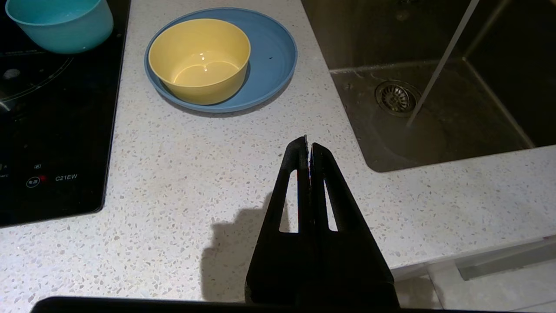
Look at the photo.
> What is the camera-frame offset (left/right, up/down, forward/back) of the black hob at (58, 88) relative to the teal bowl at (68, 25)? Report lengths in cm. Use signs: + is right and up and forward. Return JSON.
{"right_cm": -2.3, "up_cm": -7.2, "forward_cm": 1.5}
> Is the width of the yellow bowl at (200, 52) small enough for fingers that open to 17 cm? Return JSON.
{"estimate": true}
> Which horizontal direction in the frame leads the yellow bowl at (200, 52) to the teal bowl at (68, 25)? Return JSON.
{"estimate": "left"}
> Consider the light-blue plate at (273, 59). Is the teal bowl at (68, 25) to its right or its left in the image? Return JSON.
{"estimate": "left"}
